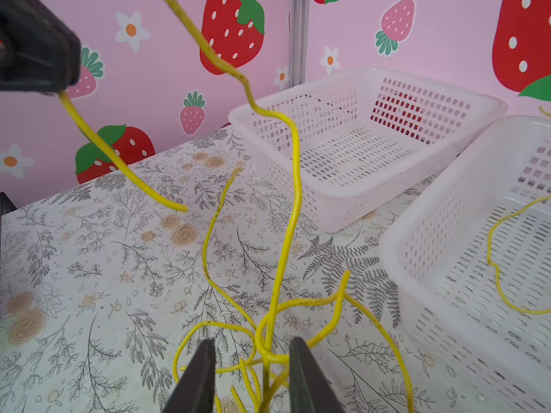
(1) From this vantage point, how far off is the spot at (114, 390)?
Solution: 24.9 centimeters.
(2) From this vantage point, how far off is the spot at (417, 76)?
Solution: 51.9 centimeters.
(3) From this vantage point, how far off is the spot at (198, 250)?
Solution: 36.8 centimeters.
